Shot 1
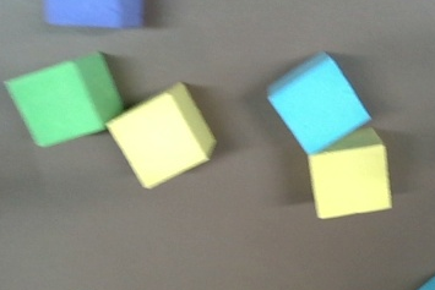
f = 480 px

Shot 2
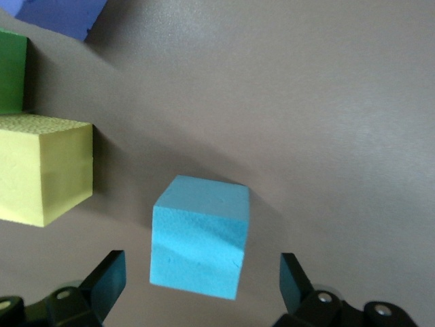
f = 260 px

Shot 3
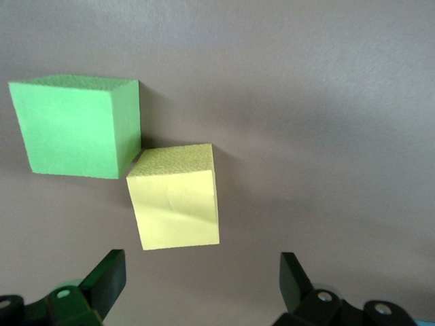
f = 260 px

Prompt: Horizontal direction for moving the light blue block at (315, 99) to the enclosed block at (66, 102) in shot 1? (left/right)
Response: left

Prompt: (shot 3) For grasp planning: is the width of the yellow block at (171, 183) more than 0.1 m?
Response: no

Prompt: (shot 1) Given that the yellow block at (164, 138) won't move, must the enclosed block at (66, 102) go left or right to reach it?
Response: right

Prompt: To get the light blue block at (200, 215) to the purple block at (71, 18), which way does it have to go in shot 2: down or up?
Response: up

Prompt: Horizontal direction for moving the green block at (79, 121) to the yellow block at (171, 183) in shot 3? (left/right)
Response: right

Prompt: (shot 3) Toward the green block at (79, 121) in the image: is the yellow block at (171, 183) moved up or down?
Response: up

